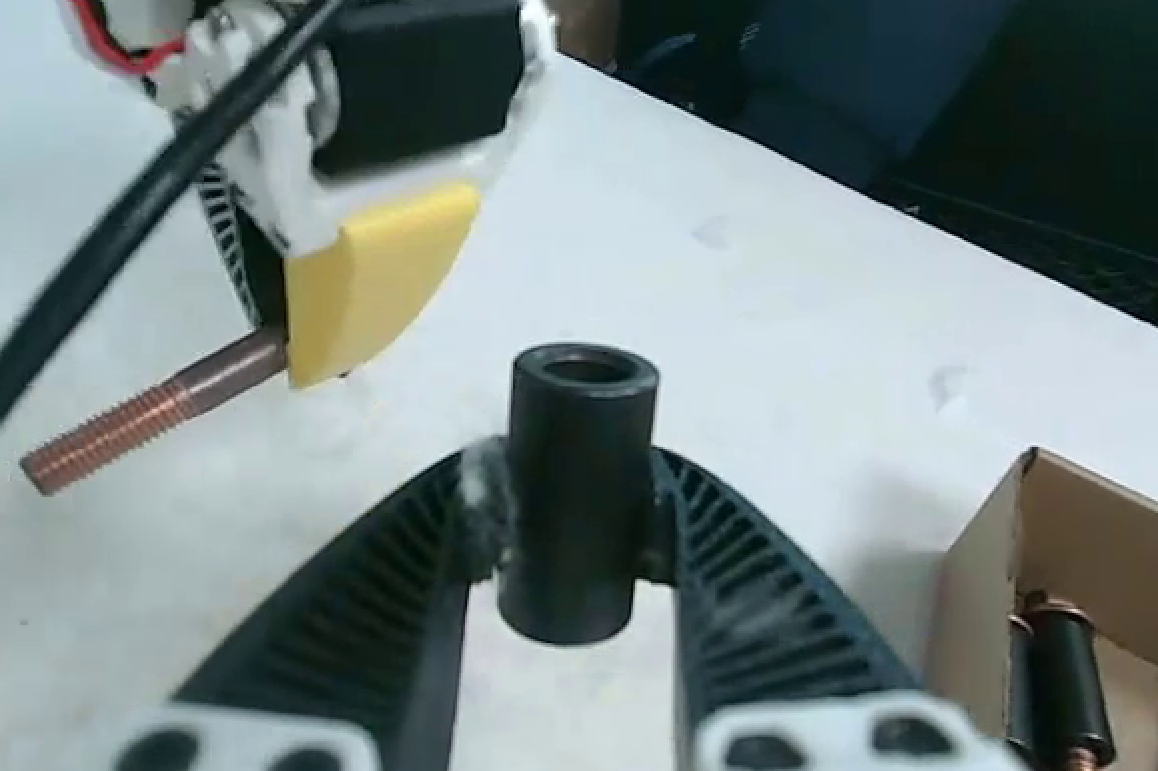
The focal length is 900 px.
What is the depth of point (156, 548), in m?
0.21
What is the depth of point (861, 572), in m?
0.27
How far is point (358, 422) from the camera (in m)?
0.26
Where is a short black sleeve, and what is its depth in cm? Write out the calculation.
Position in the image: (581, 490)
Endpoints: (566, 646), (590, 344)
Size in pixels = sqrt((590 - 566)^2 + (646 - 344)^2) = 303 px
Physical size: about 4.2 cm
Distance = focal length * physical size / size in pixels = 900 * 4.2 / 303 = 12.5 cm
